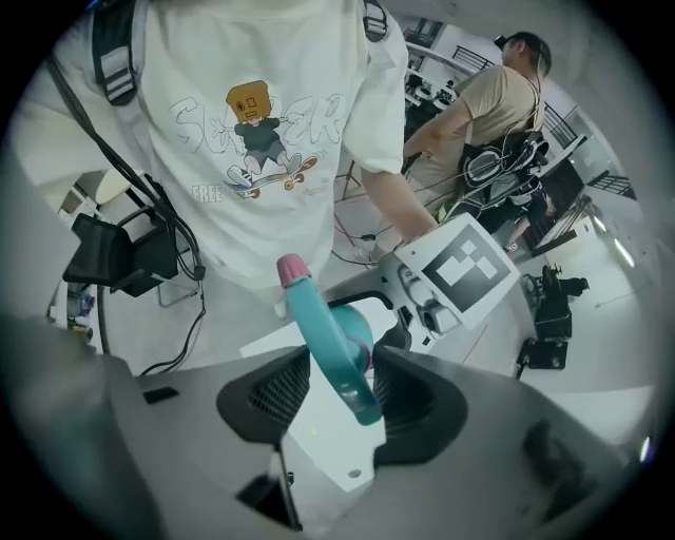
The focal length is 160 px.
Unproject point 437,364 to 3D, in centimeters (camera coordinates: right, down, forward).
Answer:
(5.0, 4.9, 6.8)

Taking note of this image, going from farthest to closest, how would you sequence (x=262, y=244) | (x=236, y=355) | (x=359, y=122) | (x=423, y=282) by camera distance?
(x=236, y=355), (x=262, y=244), (x=359, y=122), (x=423, y=282)

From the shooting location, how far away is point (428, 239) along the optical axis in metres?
0.114

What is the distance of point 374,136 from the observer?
8.75 inches

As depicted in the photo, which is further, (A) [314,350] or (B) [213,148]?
(B) [213,148]

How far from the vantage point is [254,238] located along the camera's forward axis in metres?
0.265

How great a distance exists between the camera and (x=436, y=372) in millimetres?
61

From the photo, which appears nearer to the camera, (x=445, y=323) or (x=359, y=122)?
(x=445, y=323)

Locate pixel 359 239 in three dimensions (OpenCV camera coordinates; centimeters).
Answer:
(20.1, -34.2, 175.1)

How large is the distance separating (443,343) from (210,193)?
7.120 ft

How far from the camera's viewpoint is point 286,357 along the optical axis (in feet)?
0.293

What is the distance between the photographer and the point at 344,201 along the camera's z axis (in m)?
1.906

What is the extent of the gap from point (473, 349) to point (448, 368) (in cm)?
251.8

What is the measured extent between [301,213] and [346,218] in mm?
1630

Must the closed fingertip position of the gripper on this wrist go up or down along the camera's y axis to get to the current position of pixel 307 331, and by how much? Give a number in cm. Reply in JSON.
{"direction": "up", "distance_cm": 2.1}

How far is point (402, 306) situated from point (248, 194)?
243 millimetres

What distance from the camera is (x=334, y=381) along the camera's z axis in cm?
7.6

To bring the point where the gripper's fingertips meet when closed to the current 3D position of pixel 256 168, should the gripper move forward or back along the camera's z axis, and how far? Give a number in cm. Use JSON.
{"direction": "forward", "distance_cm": 6.7}

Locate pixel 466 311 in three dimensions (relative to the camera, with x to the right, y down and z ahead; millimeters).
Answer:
(102, 34, 108)

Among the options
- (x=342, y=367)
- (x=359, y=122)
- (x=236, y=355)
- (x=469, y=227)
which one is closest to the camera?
(x=342, y=367)

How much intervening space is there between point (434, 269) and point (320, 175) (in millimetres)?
231

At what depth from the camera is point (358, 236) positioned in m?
1.770

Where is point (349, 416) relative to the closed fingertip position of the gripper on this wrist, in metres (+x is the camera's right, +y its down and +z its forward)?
(0.040, 0.526, 0.394)

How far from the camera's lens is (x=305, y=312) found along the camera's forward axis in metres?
0.079

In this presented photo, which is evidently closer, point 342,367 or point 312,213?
point 342,367

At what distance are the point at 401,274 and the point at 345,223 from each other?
174.0cm

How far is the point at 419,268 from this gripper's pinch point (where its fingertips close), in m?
0.090
